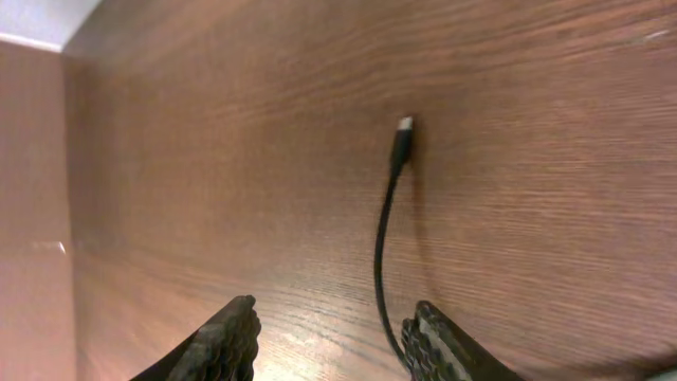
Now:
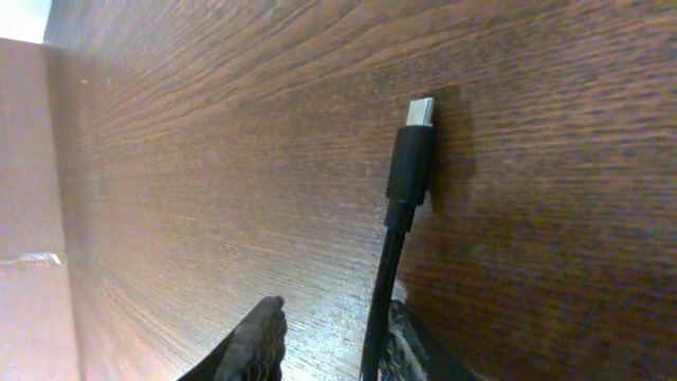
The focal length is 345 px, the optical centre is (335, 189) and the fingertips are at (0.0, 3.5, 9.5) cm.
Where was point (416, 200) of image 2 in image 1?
[405, 165]
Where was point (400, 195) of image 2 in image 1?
[397, 162]
